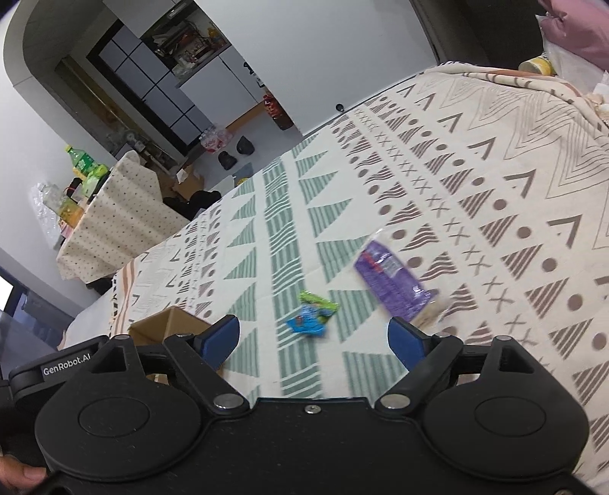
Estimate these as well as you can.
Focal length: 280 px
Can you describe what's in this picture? A black gripper with blue pads hovers over a patterned cloth with a purple packet, a small blue-and-green wrapper and a cardboard box on it, with a bottle-topped table and a kitchen area in the background.
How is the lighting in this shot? Bright and fairly even.
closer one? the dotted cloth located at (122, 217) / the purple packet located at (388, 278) the purple packet
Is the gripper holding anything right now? No, its jaws are open and empty.
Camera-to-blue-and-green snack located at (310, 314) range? ~11.9 in
